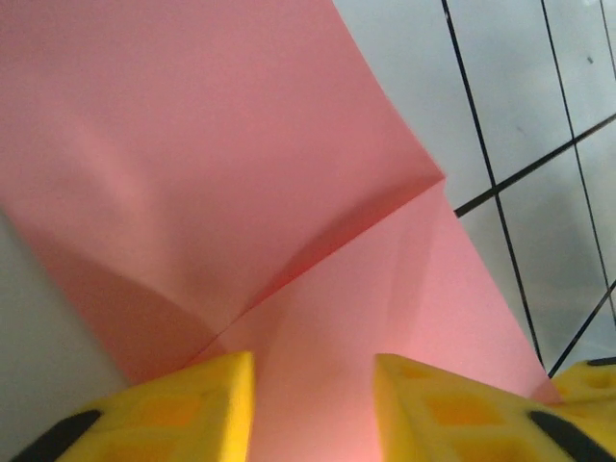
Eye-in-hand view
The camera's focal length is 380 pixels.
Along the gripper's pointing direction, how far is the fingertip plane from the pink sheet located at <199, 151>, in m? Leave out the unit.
0.025
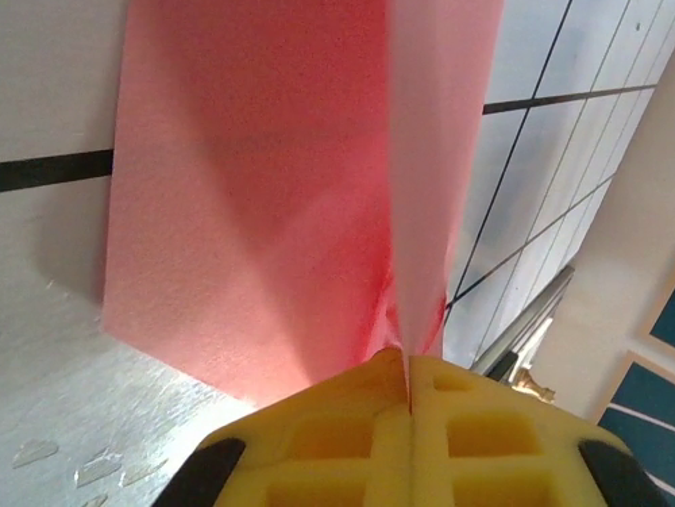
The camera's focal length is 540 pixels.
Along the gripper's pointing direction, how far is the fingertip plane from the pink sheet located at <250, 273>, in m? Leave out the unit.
0.020
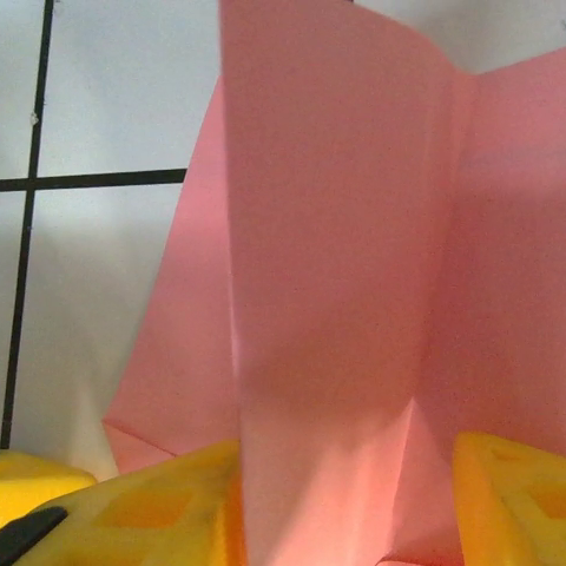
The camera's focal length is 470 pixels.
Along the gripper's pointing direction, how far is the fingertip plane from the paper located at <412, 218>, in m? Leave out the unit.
0.024
